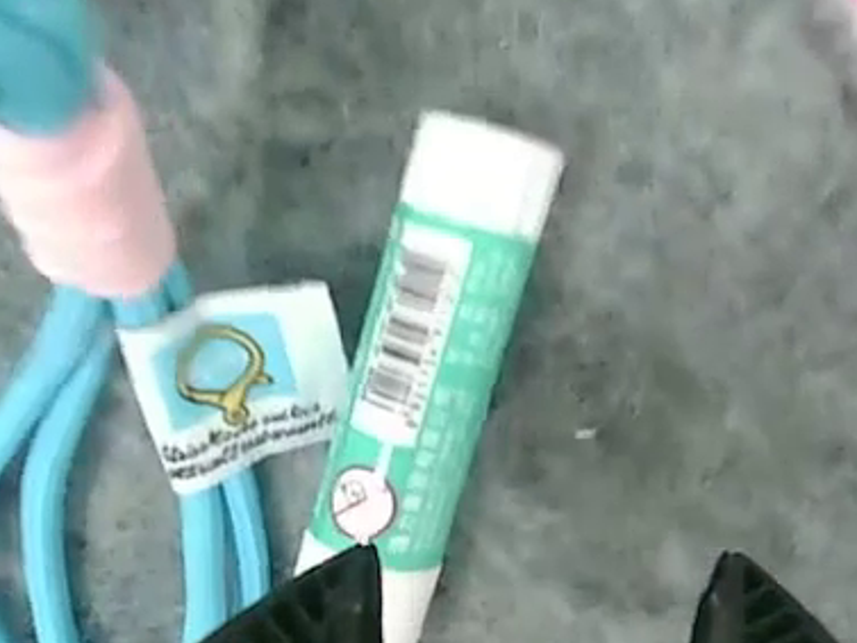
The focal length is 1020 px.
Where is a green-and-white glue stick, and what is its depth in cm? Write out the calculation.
Pixel: (478, 187)
Edge pixels: (350, 388), (481, 427)
Size in the image = √((481 - 350)² + (427 - 388)²) = 137 px
True size ≈ 1.9 cm
Distance from the camera = focal length · true size / size in the image = 1020 · 1.9 / 137 = 14.1 cm
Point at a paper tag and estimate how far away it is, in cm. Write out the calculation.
Pixel: (239, 376)
Edge pixels: (143, 417), (340, 338)
Size in the image = √((340 - 143)² + (417 - 338)²) = 212 px
True size ≈ 2.9 cm
Distance from the camera = focal length · true size / size in the image = 1020 · 2.9 / 212 = 14.0 cm
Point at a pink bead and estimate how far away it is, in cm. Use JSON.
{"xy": [98, 221], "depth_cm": 10.8}
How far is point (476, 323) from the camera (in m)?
0.135
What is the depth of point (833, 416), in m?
0.154
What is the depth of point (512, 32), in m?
0.142
